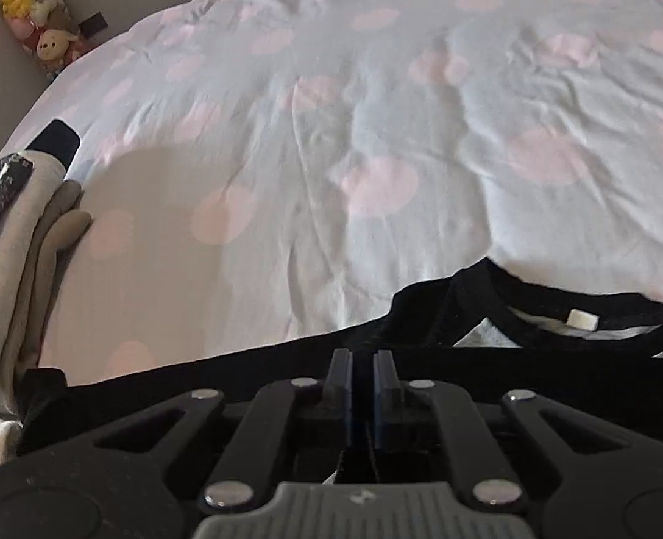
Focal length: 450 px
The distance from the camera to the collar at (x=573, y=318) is 0.268 m.
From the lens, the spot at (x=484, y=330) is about 0.286 m away.
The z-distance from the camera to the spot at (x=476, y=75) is 0.441 m.
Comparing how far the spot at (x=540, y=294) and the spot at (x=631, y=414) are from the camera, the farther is the spot at (x=540, y=294).
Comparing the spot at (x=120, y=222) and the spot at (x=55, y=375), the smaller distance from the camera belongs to the spot at (x=55, y=375).
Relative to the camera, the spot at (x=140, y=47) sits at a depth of 0.833 m.
